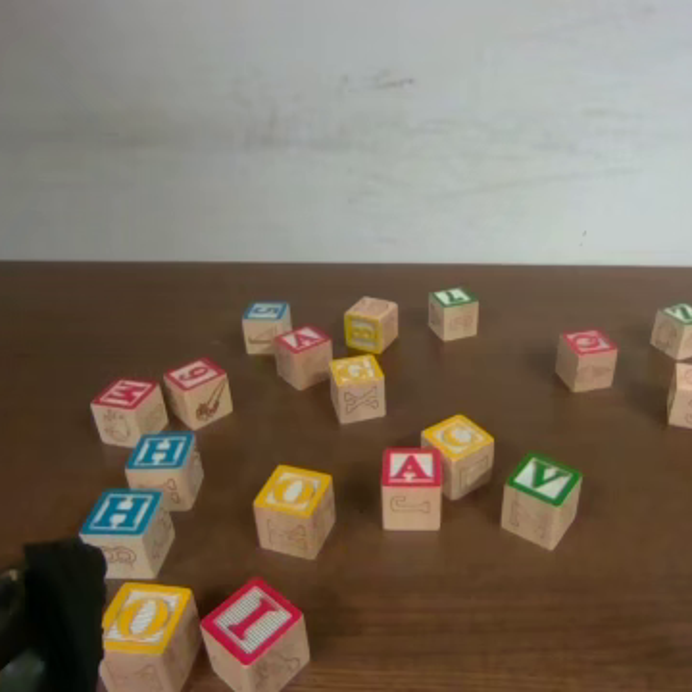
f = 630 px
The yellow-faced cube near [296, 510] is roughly 4 centimeters across.
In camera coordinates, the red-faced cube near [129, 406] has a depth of 37 centimeters.
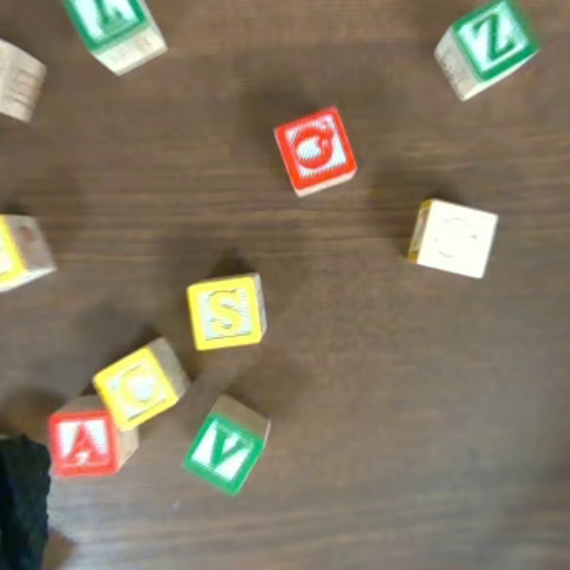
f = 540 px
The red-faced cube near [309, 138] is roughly 3 centimeters across.
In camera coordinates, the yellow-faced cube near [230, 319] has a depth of 25 centimeters.
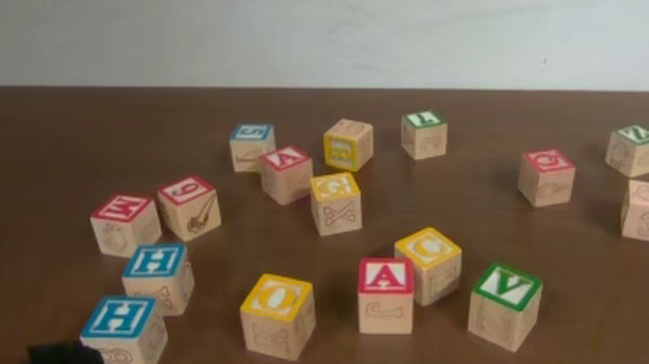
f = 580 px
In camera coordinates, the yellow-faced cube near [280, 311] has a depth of 30 centimeters.
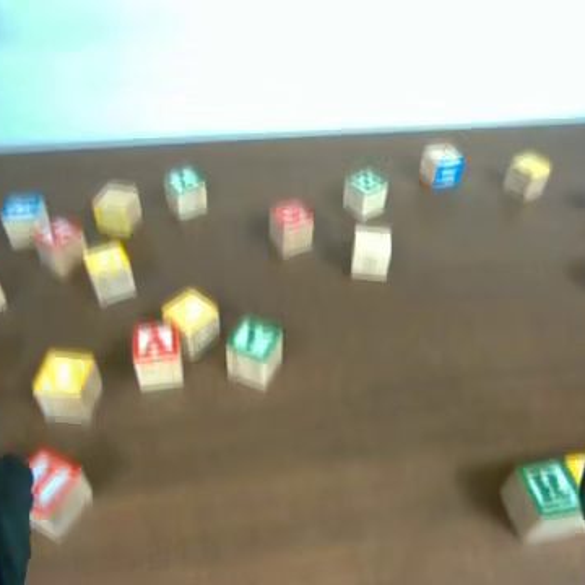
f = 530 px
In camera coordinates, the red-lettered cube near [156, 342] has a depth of 36 centimeters.
